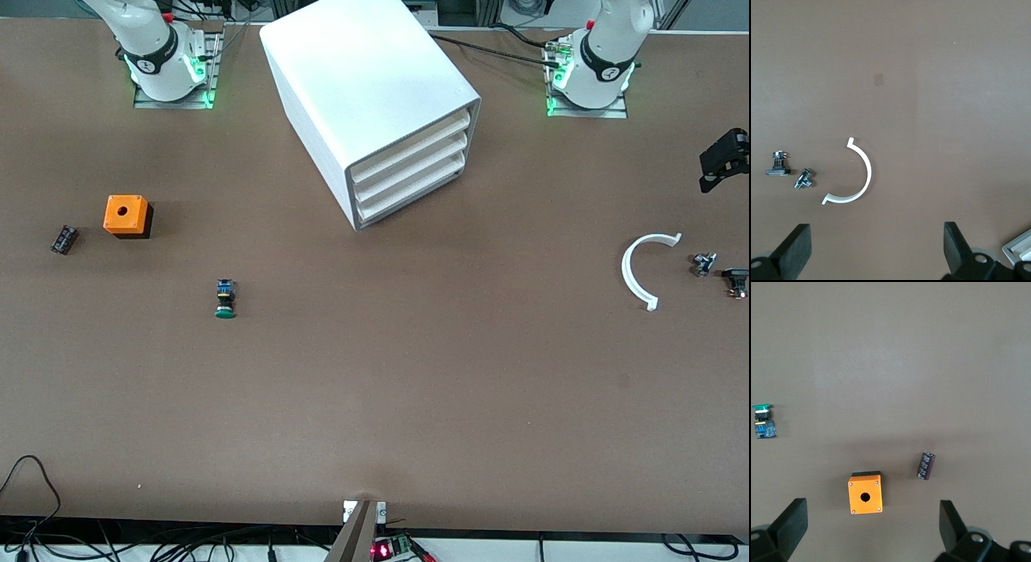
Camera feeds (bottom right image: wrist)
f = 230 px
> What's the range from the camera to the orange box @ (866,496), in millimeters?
519
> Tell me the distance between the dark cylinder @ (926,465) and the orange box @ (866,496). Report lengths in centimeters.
15.9
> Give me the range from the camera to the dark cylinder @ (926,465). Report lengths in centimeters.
53.9
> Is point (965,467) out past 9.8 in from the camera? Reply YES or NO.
YES
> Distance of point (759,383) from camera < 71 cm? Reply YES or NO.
YES
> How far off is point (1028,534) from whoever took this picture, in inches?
23.5
